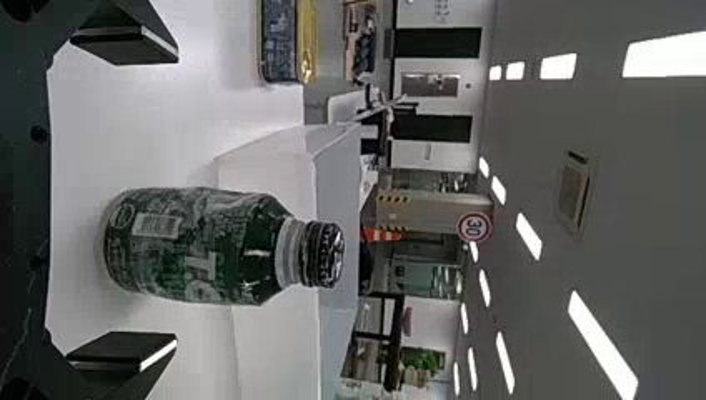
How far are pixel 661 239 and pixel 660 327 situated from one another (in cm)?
62.3

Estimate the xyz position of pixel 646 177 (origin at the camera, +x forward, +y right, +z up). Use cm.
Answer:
(278.9, 229.4, 16.6)

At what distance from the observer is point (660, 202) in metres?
2.605

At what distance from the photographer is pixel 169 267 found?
0.196 metres

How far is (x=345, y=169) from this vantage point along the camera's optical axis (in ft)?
1.917

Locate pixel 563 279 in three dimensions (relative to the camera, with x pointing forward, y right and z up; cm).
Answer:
(420.8, 247.1, -94.8)

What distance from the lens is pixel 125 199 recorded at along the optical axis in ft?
0.705

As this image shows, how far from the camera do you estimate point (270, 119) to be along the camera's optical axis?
0.451 m

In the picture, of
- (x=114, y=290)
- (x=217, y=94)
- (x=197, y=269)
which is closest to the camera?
(x=197, y=269)

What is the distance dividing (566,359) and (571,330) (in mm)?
347

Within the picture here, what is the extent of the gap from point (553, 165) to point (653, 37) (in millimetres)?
2154

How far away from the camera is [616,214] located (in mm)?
3175

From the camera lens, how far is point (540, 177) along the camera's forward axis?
17.485ft

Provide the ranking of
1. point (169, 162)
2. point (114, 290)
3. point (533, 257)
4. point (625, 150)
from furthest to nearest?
point (533, 257) → point (625, 150) → point (169, 162) → point (114, 290)

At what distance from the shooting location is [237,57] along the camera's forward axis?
14.15 inches

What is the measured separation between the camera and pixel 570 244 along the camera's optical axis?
411.4 centimetres

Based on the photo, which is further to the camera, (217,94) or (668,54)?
(668,54)

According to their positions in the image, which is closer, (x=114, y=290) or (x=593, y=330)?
(x=114, y=290)

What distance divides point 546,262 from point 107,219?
536.2cm

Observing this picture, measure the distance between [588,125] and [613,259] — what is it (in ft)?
5.003

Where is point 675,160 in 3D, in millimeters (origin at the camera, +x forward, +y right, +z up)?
(2493, 2248, 265)

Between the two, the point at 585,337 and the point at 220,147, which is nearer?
the point at 220,147

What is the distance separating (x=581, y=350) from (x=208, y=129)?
4.443 meters
